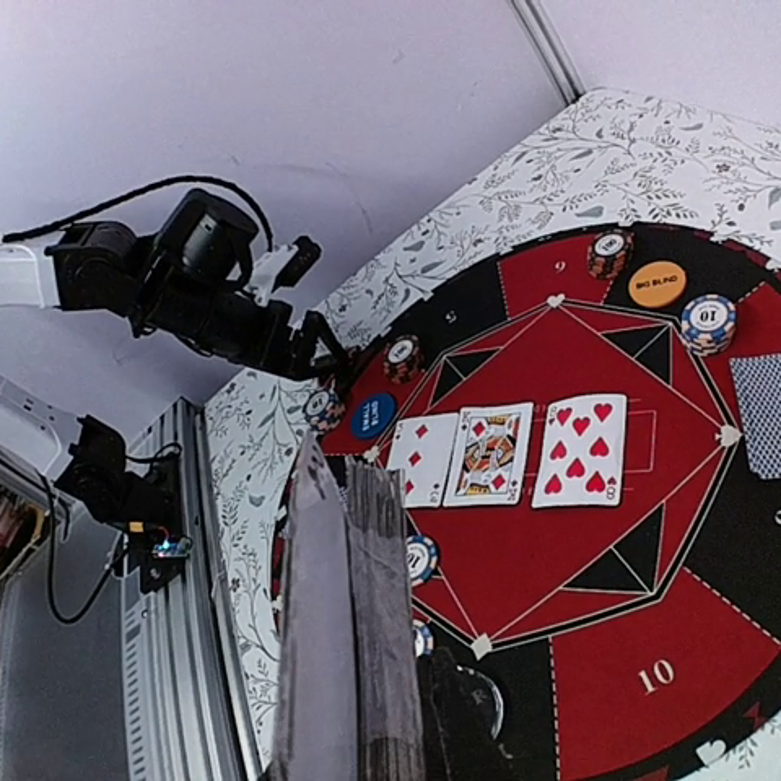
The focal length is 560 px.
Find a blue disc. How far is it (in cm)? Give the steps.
Location: (375, 414)
Opposite edges: (355, 435), (393, 397)
Apparent span = √((393 - 355)² + (435 - 397)²) = 54 px
True span ≈ 4.9 cm
Depth = focal length · true span / apparent span = 560 · 4.9 / 54 = 50.8 cm
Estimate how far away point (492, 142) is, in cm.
72.3
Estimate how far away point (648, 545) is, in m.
0.292
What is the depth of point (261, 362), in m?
0.498
